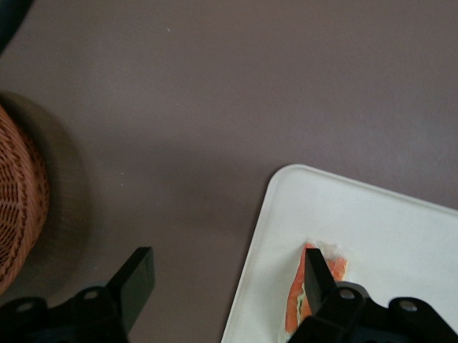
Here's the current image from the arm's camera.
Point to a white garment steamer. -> I don't see a white garment steamer.
Give the pixel coordinates of the sandwich. -> <297, 306>
Give a pixel on the tray, and its distance along the optical axis in inches. -> <409, 249>, 13.5 inches
